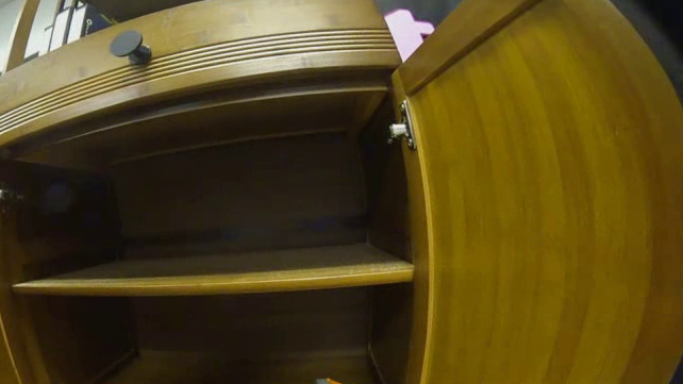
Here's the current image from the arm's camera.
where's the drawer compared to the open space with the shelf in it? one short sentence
the drawer is right above the open shelf space.
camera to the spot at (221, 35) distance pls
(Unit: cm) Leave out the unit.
33.6
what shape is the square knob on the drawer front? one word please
round
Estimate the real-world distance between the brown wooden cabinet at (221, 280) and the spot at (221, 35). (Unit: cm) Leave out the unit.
31.9
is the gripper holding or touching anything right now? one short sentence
it doesn't look like it's holding anything, only a bit of orange shows at the bottom edge.
